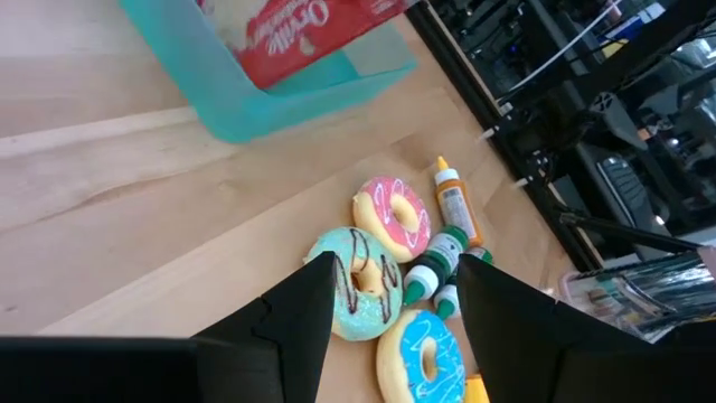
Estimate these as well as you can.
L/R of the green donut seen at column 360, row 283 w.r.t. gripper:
left
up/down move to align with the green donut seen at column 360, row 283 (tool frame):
down by 0.092 m
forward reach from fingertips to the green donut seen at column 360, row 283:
0.139 m
